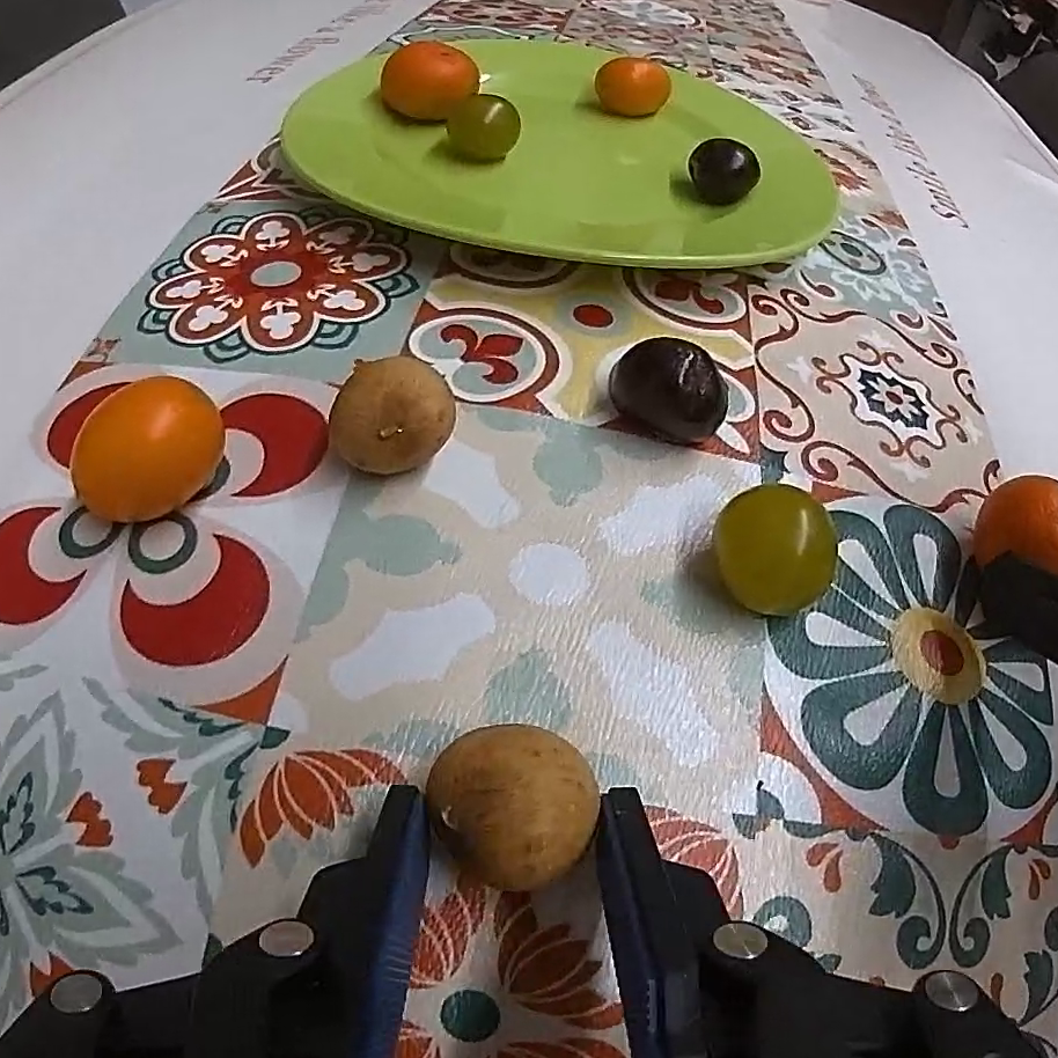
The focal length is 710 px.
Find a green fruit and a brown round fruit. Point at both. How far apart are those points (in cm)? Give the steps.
Green fruit: at (773, 537), depth ≈ 13.9 cm
Brown round fruit: at (509, 793), depth ≈ 10.9 cm
Gap across the image ≈ 7.0 cm
Depth gap = 13.9 − 10.9 = 3.0 cm
Total distance = √(gap across the image² + depth gap²) = √(7.0² + 3.0²) = 7.6 cm
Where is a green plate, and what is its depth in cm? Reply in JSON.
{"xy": [593, 188], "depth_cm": 22.7}
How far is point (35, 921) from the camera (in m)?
0.110
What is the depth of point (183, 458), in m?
0.140
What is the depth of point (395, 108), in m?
0.233
